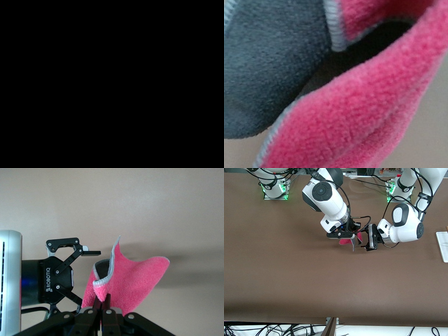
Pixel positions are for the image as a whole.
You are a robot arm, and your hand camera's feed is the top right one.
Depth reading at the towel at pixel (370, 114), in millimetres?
93

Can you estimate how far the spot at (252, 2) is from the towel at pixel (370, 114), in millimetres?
57

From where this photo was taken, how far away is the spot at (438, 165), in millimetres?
439

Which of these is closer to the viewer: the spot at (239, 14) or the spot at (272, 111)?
spot at (239, 14)

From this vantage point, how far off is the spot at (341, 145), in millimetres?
100

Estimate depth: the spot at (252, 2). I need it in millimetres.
100

